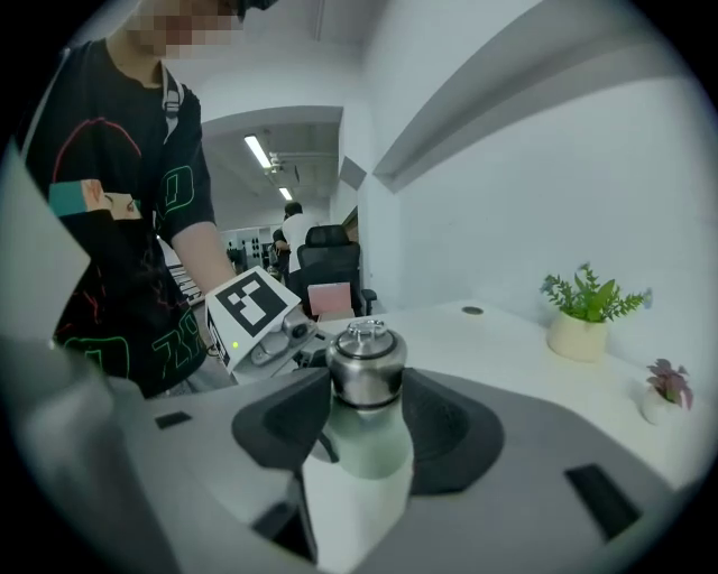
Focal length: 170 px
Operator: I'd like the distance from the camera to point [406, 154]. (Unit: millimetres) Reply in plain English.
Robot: The depth of point [406, 154] is 789 mm.
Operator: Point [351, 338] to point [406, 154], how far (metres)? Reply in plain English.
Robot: A straight line from point [351, 338] to point [406, 154] would be 1.051 m long.
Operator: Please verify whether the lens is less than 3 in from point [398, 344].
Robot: no
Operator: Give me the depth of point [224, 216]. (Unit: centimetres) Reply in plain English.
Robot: Point [224, 216] appears at a camera distance of 340.3 cm.
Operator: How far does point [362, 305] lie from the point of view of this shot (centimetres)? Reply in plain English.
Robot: Measured from the camera, point [362, 305] is 138.2 cm away.
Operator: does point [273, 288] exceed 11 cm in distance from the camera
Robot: yes
